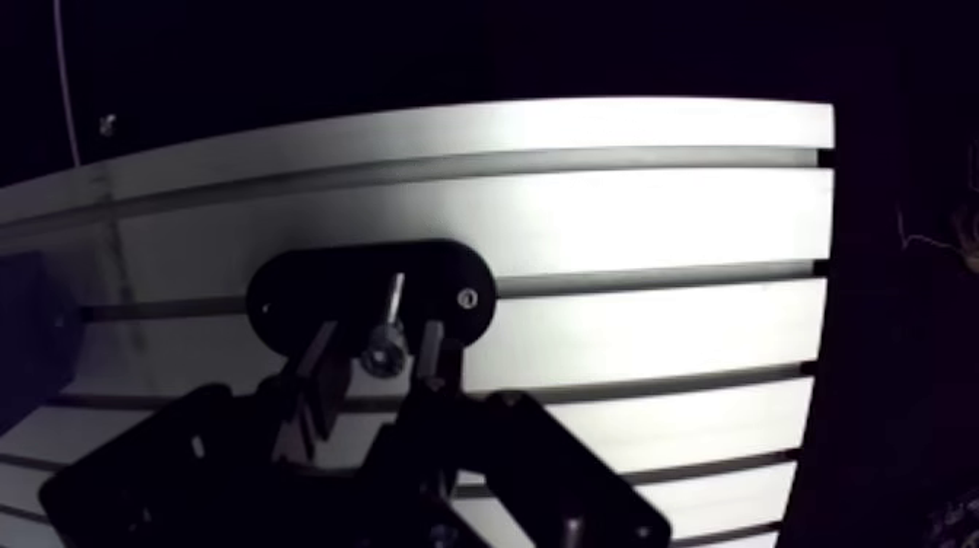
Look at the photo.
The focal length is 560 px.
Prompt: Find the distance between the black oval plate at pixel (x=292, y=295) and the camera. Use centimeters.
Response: approximately 21.8 cm

